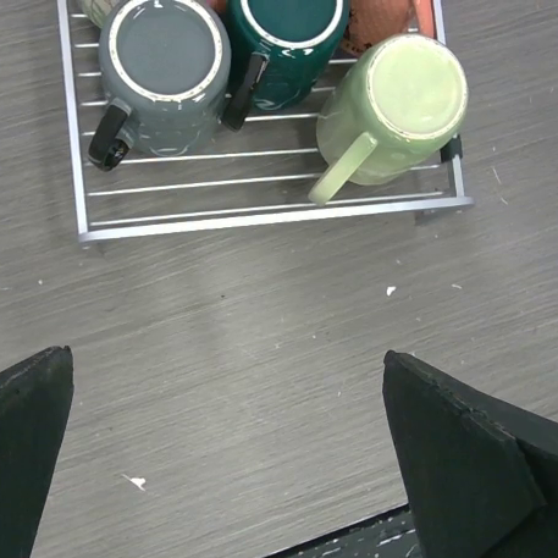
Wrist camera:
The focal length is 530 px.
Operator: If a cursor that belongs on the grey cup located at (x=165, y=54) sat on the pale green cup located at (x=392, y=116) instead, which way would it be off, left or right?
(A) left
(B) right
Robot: B
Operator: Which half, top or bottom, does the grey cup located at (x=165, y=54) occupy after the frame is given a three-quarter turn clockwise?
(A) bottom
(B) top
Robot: A
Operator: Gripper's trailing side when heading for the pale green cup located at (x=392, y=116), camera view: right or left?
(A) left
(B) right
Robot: A
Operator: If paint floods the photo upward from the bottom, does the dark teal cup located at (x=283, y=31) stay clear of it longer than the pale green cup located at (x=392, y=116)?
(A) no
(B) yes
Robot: B
